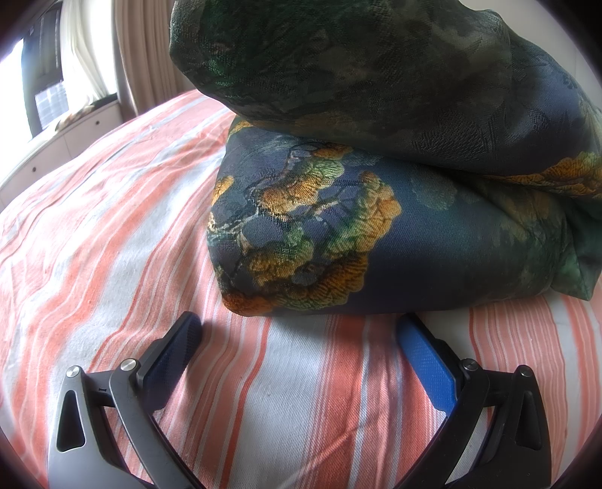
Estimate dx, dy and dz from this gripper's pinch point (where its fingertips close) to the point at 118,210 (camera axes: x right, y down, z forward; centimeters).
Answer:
(-18.6, -7.6, 5.2)

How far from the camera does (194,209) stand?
0.556ft

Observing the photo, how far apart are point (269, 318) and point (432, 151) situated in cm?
10.3

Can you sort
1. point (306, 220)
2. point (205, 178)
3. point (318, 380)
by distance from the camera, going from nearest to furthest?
point (306, 220)
point (318, 380)
point (205, 178)

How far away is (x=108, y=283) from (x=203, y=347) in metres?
0.095

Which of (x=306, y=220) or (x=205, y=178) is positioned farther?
(x=205, y=178)

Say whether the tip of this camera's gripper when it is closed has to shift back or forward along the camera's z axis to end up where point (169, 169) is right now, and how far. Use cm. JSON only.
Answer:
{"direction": "forward", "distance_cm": 9.7}

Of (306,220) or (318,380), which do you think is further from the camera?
(318,380)

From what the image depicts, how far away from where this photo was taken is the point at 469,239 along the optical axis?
0.067 metres

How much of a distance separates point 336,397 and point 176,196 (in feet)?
0.653

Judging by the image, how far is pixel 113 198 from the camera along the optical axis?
199mm

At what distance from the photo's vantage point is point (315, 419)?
8.0 centimetres

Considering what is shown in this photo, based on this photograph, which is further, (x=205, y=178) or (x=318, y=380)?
(x=205, y=178)

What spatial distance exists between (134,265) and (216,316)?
0.266 feet

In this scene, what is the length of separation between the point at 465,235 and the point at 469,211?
1.2cm

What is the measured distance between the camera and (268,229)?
7.1 cm

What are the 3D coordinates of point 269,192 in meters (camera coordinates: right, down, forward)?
(-0.010, -0.020, 0.077)

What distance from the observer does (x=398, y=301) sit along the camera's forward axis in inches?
2.99

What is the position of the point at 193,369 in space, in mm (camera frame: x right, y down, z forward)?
(-51, 58, 93)

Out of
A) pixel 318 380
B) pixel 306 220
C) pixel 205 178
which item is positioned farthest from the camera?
pixel 205 178

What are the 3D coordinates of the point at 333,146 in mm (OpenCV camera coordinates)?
(13, -41, 85)

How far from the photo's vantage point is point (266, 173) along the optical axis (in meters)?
0.081

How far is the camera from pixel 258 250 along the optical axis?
7.1cm

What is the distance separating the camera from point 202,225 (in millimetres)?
157

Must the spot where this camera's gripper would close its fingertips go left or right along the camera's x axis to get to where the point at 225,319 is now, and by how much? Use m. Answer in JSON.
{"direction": "left", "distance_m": 0.038}

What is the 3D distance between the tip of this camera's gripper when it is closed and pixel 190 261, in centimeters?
7.5

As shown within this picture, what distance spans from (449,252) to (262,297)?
0.066 metres
